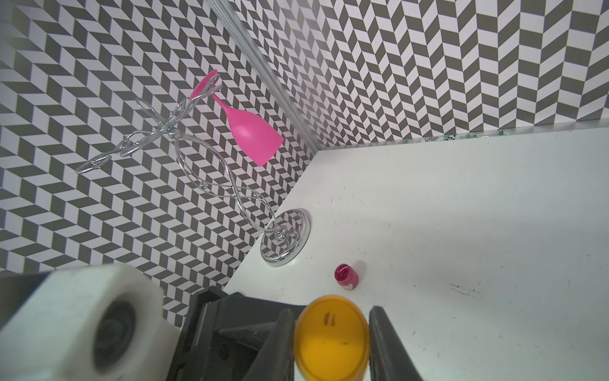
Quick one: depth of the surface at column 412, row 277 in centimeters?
32.6 cm.

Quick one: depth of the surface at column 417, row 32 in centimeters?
36.1 cm.

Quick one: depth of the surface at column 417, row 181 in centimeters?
43.7 cm.

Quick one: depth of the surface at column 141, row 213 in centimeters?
47.4 cm.

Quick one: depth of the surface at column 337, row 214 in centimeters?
50.3 cm.

